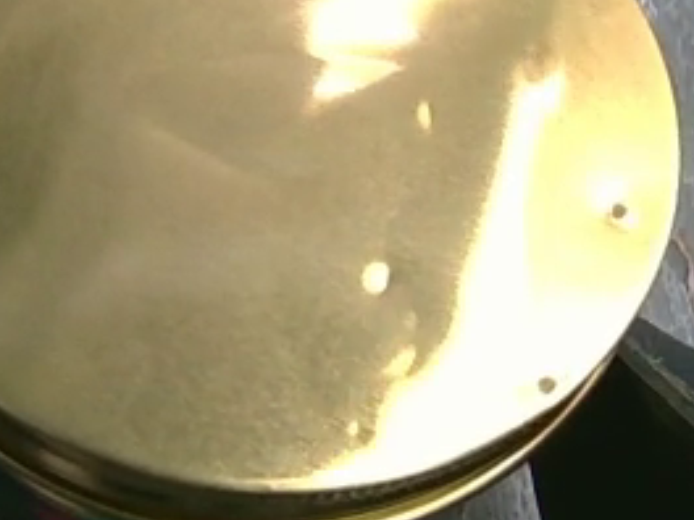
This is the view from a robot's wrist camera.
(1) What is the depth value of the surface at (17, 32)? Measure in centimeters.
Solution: Roughly 9.2 centimeters from the viewpoint.
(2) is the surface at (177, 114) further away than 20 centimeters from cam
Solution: No.
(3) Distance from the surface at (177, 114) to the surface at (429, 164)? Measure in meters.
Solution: The distance is about 0.023 meters.
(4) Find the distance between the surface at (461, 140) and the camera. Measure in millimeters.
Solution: I'd estimate 95 millimeters.
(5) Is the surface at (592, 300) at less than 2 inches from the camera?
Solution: No.
